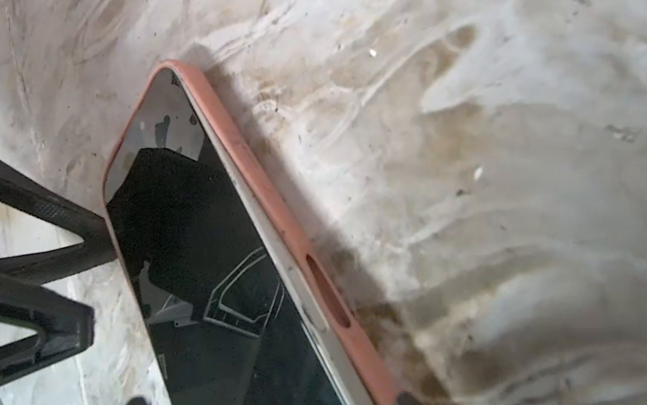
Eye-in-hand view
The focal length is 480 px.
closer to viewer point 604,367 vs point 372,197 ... point 604,367
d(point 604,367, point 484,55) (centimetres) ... 6
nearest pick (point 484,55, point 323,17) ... point 484,55
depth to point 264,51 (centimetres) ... 15
